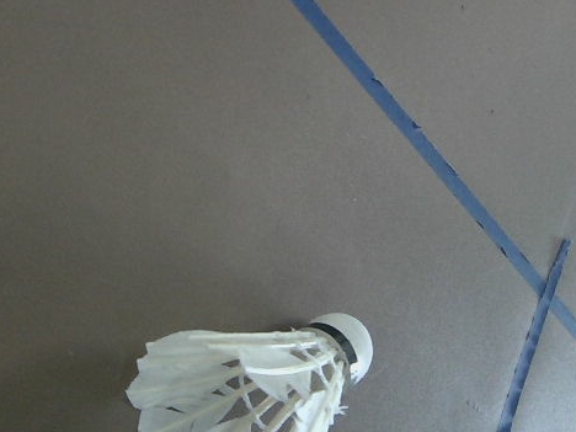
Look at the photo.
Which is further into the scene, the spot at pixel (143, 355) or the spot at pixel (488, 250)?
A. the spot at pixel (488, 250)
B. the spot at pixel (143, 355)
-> A
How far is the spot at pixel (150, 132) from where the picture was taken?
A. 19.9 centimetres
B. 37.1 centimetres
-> A
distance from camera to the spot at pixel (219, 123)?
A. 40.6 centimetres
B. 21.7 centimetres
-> B
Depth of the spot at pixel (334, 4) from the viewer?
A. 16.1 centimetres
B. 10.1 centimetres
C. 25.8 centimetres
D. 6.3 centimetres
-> C
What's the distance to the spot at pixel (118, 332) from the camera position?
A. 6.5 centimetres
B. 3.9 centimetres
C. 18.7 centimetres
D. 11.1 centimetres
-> C
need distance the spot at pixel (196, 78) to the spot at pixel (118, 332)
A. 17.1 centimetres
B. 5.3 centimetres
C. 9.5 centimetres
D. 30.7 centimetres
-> C
